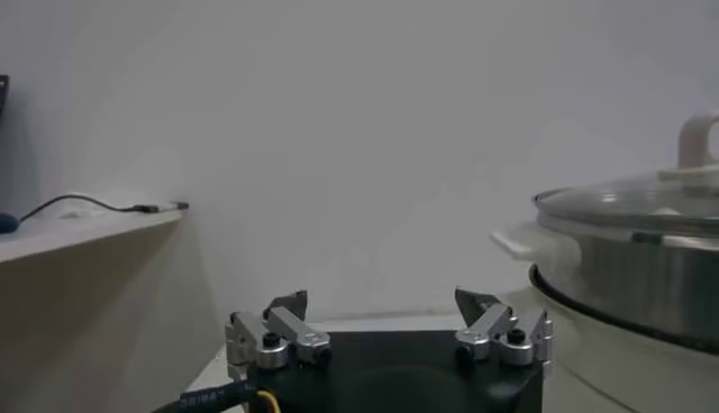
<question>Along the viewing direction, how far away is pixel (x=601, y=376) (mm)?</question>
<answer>About 255 millimeters.</answer>
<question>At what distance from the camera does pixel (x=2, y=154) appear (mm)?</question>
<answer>About 652 millimeters.</answer>
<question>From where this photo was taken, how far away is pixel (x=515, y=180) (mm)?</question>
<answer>About 620 millimeters.</answer>
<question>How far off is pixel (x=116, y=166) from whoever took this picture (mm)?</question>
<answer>About 647 millimeters.</answer>
